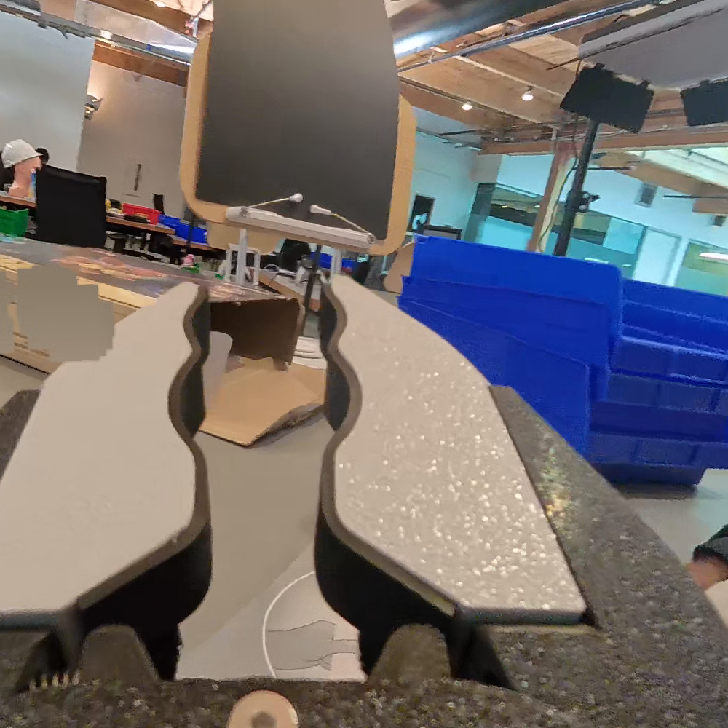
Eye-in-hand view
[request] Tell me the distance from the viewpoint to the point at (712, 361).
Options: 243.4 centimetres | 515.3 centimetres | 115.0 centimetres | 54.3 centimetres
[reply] 54.3 centimetres
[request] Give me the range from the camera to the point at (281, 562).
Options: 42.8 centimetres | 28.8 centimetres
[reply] 28.8 centimetres
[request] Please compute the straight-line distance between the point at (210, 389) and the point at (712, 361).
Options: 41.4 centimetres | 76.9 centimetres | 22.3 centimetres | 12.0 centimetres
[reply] 41.4 centimetres
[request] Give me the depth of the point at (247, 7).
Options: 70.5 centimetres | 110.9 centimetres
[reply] 70.5 centimetres
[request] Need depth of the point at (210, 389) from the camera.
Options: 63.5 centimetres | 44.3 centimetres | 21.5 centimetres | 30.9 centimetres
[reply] 44.3 centimetres
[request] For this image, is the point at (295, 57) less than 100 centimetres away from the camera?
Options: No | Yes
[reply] Yes
